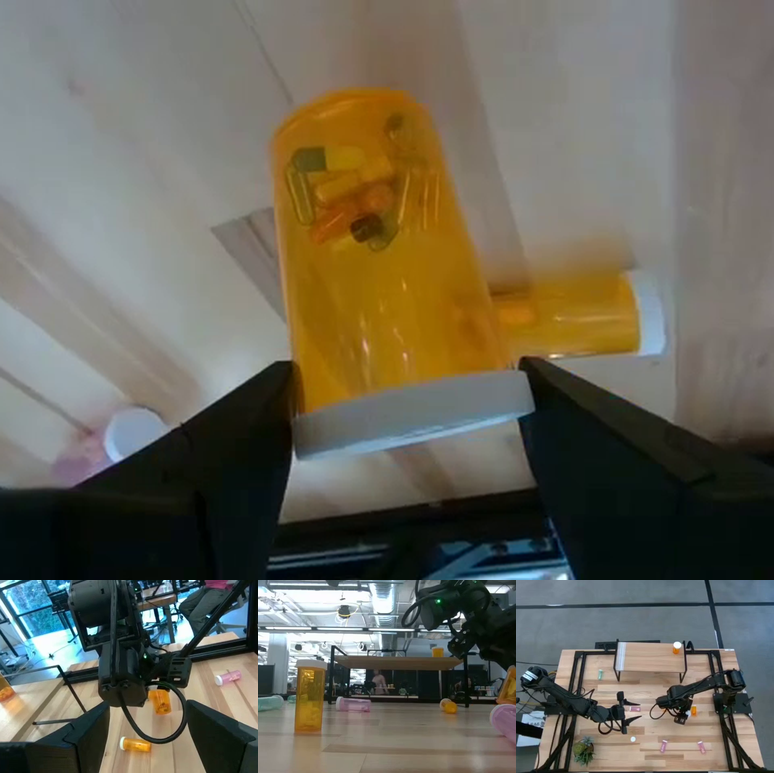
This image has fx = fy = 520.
which farther the large orange bottle at [376, 266] vs point [203, 279]	point [203, 279]
which farther point [210, 376] vs point [182, 144]	point [210, 376]
viewer distance to point [197, 231] (meters)	0.159
farther object (point [419, 384] | point [732, 372])	point [732, 372]
point [722, 369] depth value (meters)	0.216
